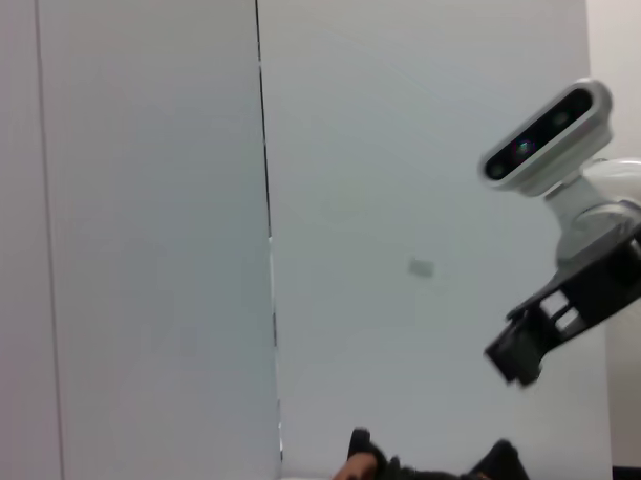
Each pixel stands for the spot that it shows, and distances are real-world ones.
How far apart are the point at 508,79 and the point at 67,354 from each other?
0.55 meters

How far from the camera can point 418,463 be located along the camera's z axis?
78.8 cm

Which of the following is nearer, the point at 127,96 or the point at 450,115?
the point at 127,96

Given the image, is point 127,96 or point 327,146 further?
point 327,146

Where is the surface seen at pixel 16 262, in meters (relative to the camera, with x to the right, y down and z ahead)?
(-0.204, 0.015, 0.428)

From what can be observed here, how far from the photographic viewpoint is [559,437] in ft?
2.44

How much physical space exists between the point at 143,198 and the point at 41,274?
0.14 meters

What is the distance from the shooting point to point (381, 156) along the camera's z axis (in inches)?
30.90

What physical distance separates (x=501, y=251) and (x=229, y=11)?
0.42 metres

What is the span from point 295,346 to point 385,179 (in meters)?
0.24

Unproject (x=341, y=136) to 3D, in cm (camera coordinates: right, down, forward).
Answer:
(2.6, -12.9, 79.7)

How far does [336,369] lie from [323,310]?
0.08 metres

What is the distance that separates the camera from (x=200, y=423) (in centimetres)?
64.3

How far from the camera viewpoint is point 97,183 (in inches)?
20.09

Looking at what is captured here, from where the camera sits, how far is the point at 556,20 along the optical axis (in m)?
0.72

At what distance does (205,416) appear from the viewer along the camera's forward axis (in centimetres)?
65.0

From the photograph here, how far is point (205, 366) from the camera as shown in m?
0.66

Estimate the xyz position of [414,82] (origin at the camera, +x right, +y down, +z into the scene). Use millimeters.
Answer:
(112, -188, 768)

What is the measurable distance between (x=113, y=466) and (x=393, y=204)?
0.44 m

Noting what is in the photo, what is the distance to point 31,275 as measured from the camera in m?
0.44

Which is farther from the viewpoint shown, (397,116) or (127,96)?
(397,116)
